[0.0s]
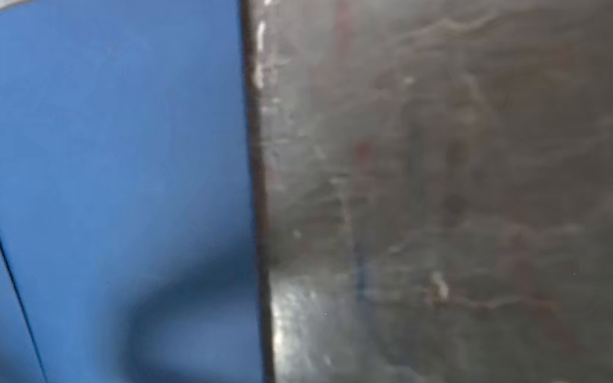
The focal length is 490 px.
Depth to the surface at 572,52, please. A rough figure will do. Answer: 8 cm
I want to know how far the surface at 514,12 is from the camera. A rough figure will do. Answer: 8 cm
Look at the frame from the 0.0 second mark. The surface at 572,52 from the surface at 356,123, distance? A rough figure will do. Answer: 3 cm
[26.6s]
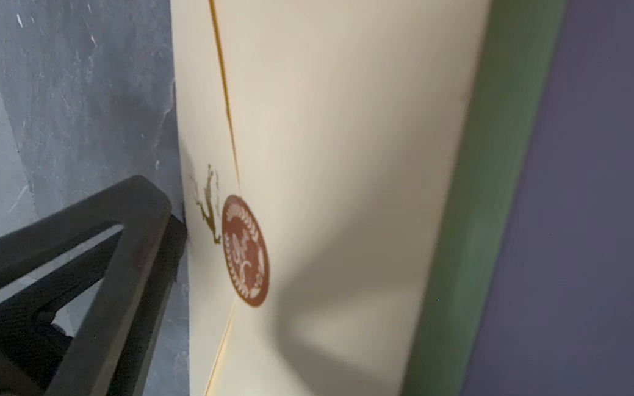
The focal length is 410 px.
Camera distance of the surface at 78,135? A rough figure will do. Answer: 23 cm
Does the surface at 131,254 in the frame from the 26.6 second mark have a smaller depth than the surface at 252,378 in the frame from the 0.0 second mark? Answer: No
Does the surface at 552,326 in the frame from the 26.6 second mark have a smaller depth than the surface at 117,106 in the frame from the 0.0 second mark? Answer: Yes
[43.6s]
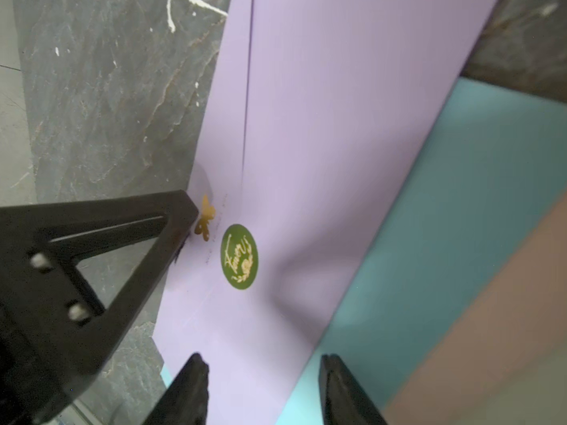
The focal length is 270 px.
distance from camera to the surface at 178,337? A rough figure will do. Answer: 18 cm
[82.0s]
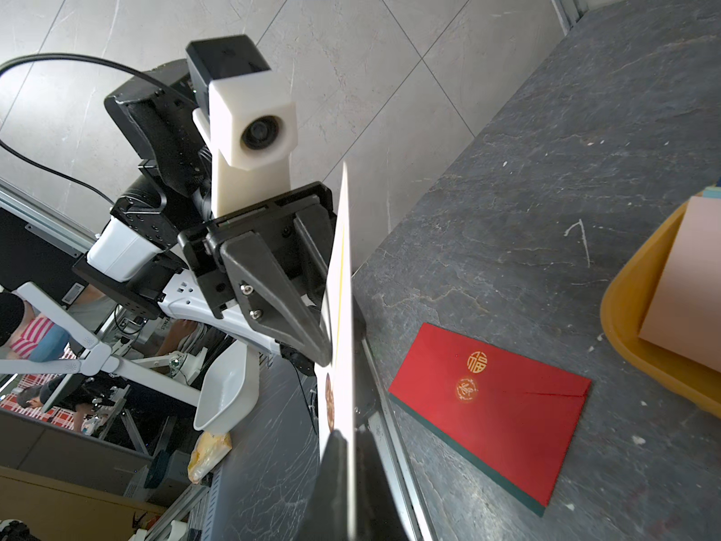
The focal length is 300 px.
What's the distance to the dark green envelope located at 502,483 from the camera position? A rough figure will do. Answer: 29 cm
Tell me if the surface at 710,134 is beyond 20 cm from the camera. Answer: Yes
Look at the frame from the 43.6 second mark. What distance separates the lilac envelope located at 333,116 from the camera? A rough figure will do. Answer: 10 cm
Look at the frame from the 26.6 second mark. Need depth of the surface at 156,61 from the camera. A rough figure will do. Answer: 14 cm
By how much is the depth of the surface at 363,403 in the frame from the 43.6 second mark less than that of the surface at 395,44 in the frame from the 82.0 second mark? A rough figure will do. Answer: 56 cm
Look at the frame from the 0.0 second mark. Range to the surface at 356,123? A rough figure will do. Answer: 9 cm
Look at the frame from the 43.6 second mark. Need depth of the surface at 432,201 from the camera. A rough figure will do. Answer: 9 cm
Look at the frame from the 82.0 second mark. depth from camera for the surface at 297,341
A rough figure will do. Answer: 16 cm
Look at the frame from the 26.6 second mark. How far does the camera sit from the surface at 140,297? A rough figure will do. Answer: 13 cm
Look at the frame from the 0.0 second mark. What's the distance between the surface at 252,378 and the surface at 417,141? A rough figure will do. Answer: 5 cm
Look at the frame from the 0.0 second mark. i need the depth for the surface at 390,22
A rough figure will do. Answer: 8 cm
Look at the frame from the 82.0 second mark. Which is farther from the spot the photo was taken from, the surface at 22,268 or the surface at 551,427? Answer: The surface at 22,268
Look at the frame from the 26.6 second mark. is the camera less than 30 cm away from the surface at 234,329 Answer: Yes
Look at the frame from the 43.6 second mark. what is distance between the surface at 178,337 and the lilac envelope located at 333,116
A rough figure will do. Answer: 16 cm
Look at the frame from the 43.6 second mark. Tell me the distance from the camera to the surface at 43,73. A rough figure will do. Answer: 29 cm
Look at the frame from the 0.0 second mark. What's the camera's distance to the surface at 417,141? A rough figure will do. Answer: 8 cm
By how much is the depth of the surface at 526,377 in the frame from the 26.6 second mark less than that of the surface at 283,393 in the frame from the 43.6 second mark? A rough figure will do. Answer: 5 cm
